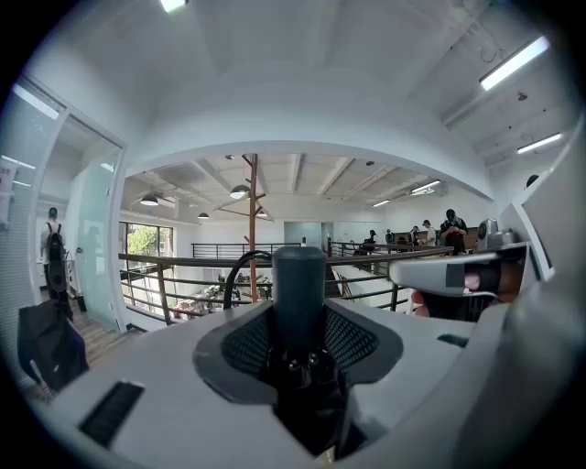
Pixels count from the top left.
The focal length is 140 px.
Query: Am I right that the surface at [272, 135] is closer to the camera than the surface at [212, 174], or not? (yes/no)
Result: yes
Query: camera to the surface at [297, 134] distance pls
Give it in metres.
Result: About 1.29m.
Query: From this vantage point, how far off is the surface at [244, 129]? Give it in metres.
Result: About 1.26m from the camera.
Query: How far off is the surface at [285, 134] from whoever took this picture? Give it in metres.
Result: The camera is 1.28m from the surface at [285, 134].
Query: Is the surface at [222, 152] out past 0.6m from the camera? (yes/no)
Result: yes
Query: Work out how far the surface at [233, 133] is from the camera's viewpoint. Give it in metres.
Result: I'd say 1.25m.
